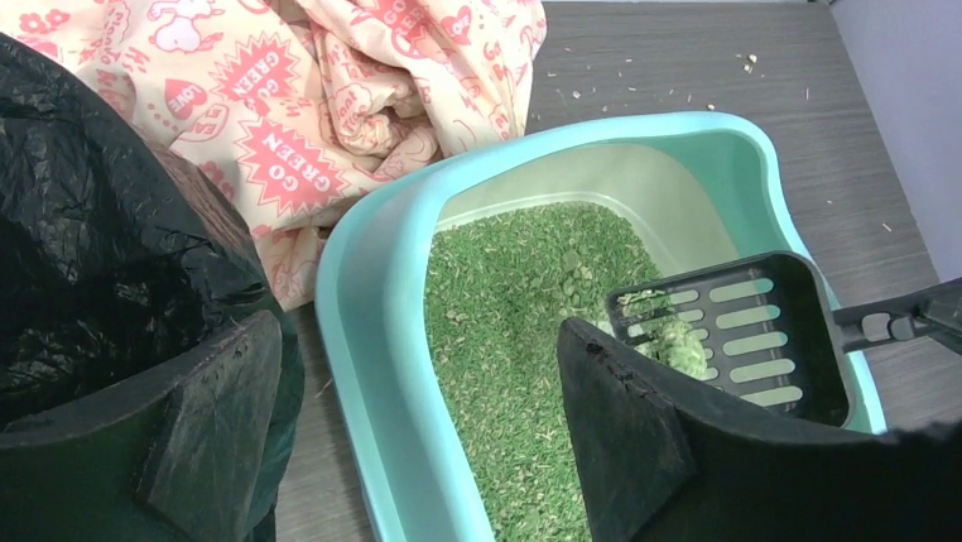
**Direction check: does moving the scoop handle near (923, 312) to the cream-and-pink cloth near (317, 70) mean going left or right in the image?**
left

**In comparison to the cream-and-pink cloth near (317, 70), how is the scoop handle near (923, 312) placed relative to the camera: farther or closer?**
closer

**In the image, is the scoop handle near (923, 312) down or up with respect to the cream-and-pink cloth near (317, 70)?**
down

